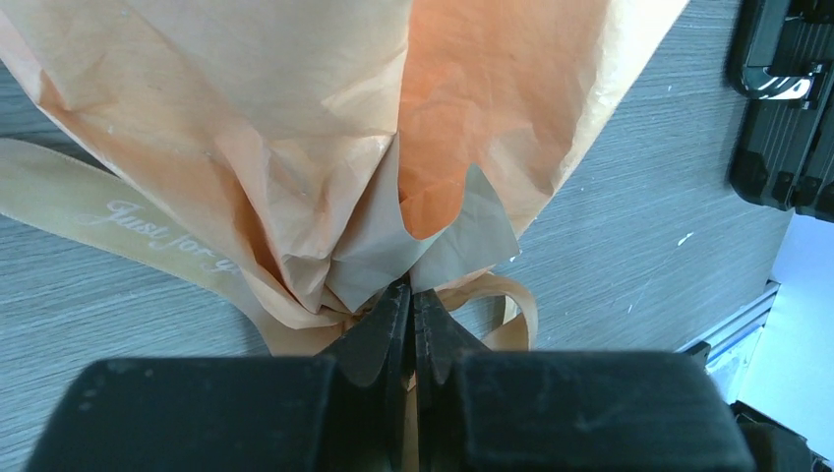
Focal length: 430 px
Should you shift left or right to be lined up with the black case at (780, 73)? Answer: right
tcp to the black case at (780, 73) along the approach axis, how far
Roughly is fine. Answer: ~22 cm
